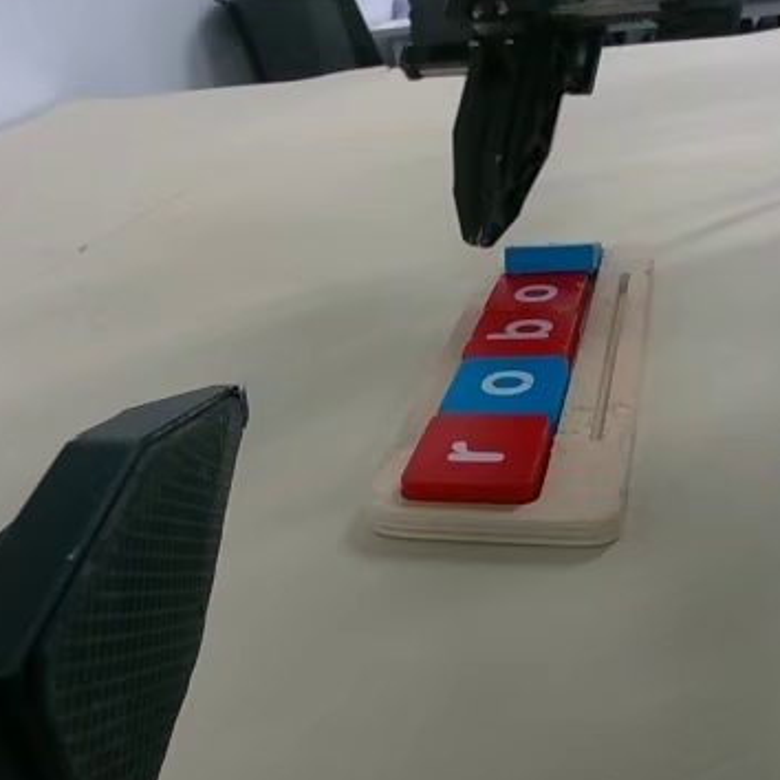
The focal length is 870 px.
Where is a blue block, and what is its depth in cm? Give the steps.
Location: (490, 384)
Edges: (454, 379), (564, 394)
Size in the image = √((564 − 454)² + (394 − 379)²) = 111 px
Actual size ≈ 3.3 cm
Distance = focal length × actual size / size in the image = 870 × 3.3 / 111 = 25.9 cm
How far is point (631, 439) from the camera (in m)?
0.224
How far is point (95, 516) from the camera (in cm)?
6.6
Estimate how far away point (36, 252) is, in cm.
46.4
